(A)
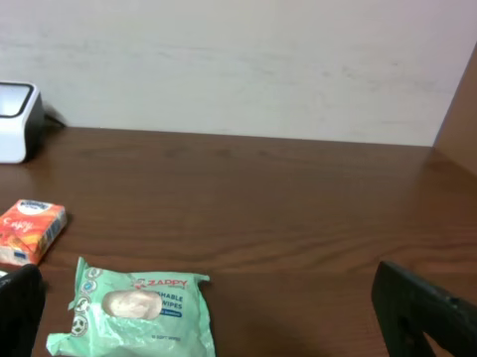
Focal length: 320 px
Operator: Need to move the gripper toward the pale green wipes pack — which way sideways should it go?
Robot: Left.
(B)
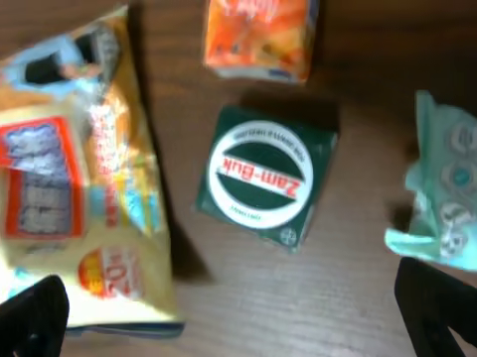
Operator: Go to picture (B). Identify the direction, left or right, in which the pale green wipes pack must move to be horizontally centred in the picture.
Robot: Left.
